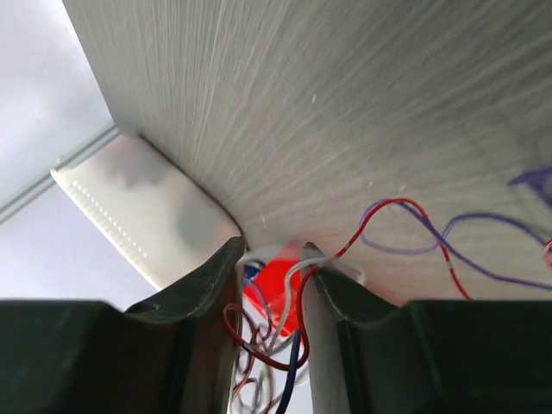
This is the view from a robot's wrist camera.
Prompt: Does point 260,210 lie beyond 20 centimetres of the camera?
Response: Yes

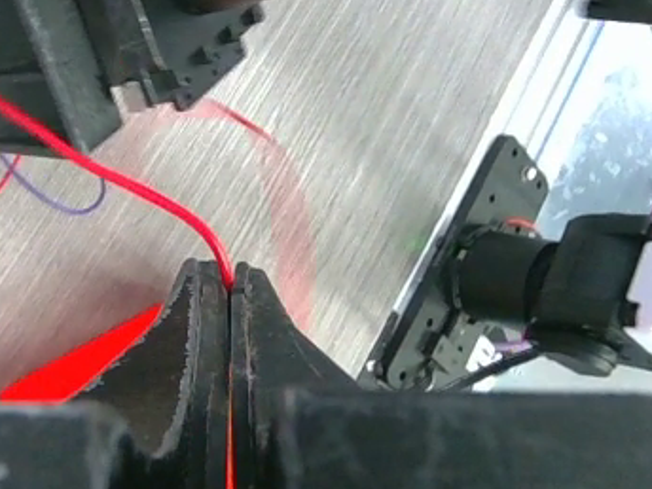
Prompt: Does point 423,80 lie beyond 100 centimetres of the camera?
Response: No

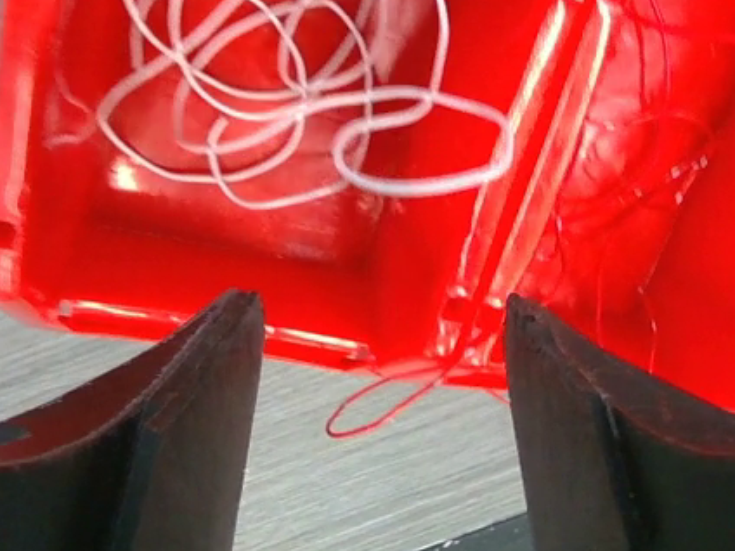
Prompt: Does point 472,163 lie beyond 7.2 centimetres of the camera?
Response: Yes

